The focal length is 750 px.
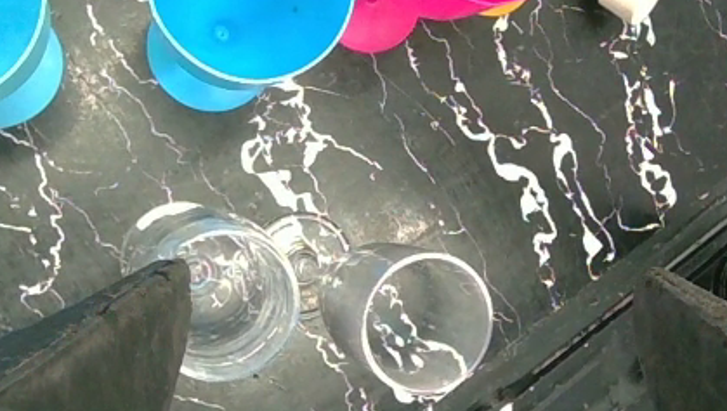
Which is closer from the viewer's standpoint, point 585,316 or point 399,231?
point 399,231

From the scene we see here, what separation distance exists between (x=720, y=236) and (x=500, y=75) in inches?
9.24

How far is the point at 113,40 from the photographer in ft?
1.450

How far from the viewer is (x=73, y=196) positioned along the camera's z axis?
43.8 centimetres

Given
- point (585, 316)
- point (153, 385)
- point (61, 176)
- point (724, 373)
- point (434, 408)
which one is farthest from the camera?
point (585, 316)

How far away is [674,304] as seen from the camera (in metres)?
0.124

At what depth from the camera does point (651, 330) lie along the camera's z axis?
0.135 metres

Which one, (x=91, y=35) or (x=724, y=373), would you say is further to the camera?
(x=91, y=35)

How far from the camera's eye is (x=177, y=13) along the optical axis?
37.2 cm

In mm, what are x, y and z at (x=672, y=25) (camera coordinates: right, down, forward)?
(243, -142, 568)

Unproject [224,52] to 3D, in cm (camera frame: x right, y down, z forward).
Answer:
(-7.4, -8.2, 40.8)

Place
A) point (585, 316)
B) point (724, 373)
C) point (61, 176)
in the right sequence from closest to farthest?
point (724, 373), point (61, 176), point (585, 316)

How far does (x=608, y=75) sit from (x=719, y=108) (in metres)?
0.111

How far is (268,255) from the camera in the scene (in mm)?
299

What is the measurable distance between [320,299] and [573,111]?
9.14 inches

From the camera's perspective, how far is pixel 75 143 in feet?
1.436

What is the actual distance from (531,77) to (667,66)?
123 millimetres

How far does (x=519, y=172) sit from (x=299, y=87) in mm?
168

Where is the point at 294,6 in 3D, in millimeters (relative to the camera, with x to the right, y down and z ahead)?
(-34, -100, 377)

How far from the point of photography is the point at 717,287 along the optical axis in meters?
0.571

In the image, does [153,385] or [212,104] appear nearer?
[153,385]

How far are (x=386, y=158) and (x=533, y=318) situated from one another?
0.525 feet

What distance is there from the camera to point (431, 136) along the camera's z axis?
0.507 m
